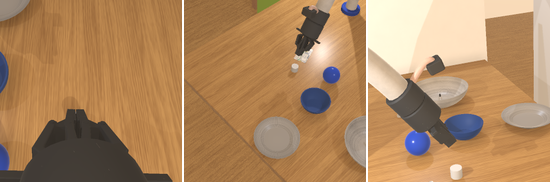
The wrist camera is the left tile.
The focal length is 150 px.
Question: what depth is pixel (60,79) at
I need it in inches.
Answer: 10.8

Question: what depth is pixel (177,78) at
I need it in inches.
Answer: 12.0

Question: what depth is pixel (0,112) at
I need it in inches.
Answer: 9.6

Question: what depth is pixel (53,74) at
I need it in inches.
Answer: 10.8

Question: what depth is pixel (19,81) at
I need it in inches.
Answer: 10.3

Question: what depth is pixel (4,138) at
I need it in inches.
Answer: 9.3

